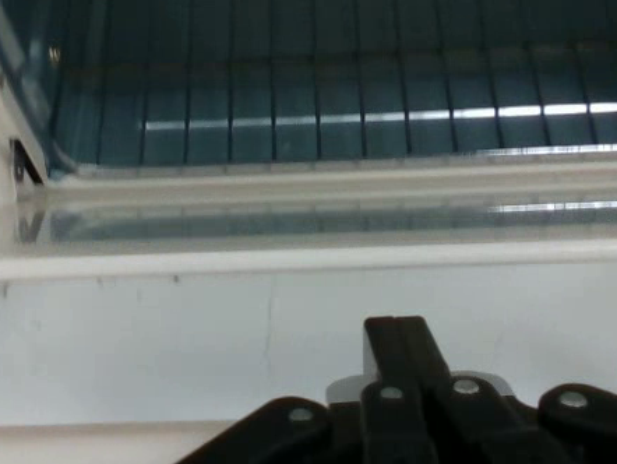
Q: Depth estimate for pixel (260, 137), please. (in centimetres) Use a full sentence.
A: From the lens, pixel (260, 137) is about 49.8 centimetres away.
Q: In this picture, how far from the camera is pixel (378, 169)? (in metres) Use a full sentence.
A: Along the camera's viewing axis, pixel (378, 169) is 0.450 metres out.
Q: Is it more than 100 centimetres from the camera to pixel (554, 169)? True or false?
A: False
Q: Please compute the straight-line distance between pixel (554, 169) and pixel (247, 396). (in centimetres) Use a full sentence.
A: Measured point to point, pixel (554, 169) and pixel (247, 396) are 19.5 centimetres apart.
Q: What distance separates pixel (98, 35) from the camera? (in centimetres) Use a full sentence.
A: The depth of pixel (98, 35) is 53.3 centimetres.
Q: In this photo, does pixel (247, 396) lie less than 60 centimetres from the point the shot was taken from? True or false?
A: True
